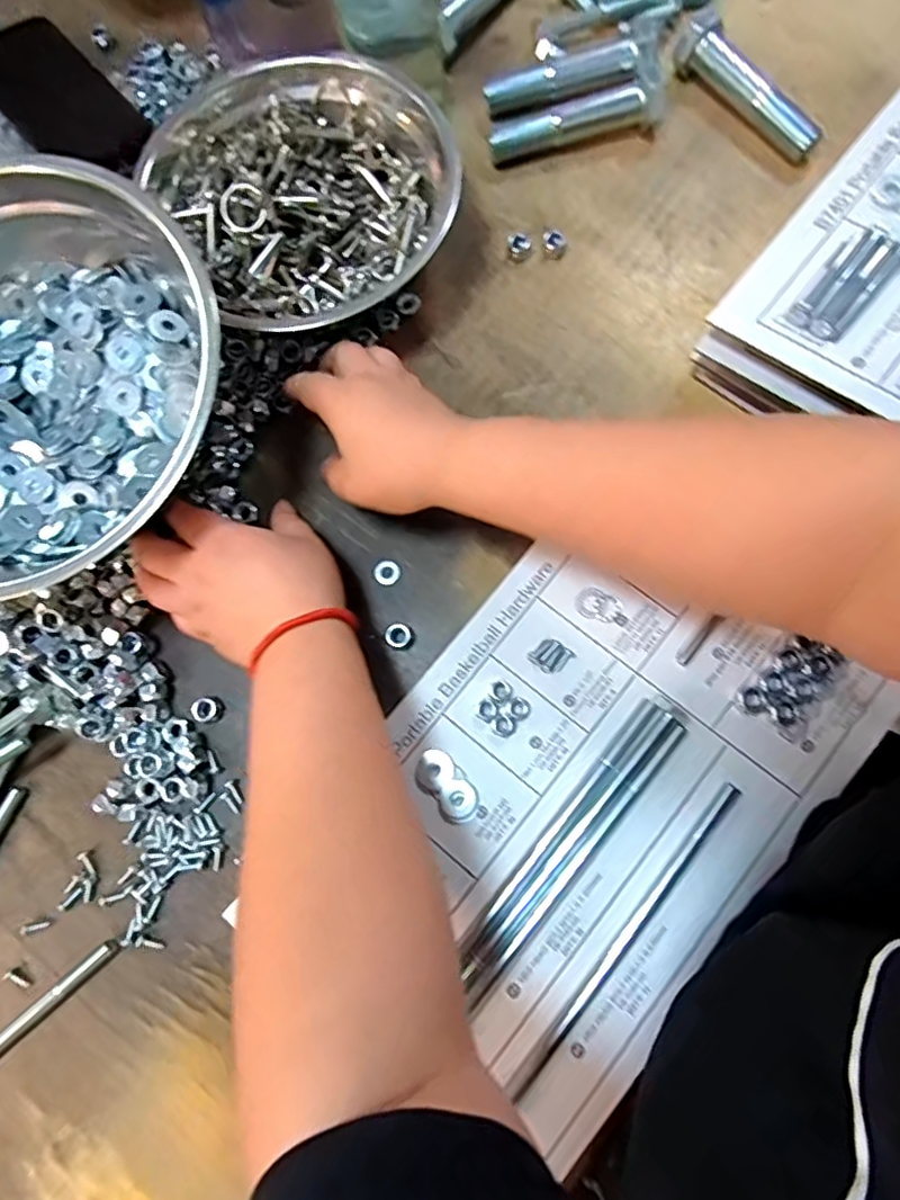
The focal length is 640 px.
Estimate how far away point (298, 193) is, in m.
0.414
